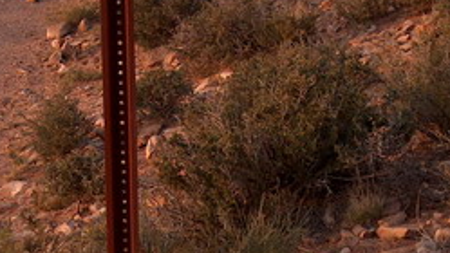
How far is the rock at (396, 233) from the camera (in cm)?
522.0
